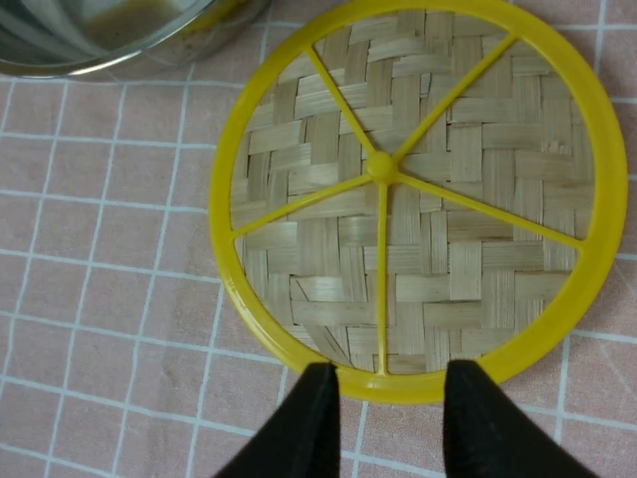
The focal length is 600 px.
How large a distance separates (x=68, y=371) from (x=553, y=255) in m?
0.298

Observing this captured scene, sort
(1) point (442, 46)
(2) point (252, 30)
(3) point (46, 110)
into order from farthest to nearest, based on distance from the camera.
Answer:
(3) point (46, 110), (2) point (252, 30), (1) point (442, 46)

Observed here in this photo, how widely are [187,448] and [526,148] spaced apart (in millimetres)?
247

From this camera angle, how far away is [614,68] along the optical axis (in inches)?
11.81

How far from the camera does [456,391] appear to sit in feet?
0.331

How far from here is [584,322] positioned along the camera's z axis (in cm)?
28.1

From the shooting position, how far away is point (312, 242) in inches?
12.47

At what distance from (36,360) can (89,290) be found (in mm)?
56

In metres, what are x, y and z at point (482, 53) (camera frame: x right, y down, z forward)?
(0.085, -0.096, 0.308)

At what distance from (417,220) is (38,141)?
0.289 m

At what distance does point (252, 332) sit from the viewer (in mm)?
346

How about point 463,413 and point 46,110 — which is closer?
point 463,413

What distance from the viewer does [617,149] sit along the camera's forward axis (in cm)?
27.8

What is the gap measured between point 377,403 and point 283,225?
107 mm

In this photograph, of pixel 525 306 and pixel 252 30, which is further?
pixel 252 30

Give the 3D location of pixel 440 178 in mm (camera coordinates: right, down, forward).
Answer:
(60, -30, 293)

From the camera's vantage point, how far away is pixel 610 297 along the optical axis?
27.9 centimetres

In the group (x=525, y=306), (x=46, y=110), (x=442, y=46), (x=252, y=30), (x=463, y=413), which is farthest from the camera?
(x=46, y=110)

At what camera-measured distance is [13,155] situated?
445 millimetres

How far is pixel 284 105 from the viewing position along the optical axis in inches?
13.55

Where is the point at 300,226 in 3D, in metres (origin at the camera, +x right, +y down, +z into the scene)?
(-0.009, -0.007, 0.321)

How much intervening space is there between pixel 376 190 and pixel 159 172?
0.526 feet

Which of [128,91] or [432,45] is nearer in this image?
[432,45]
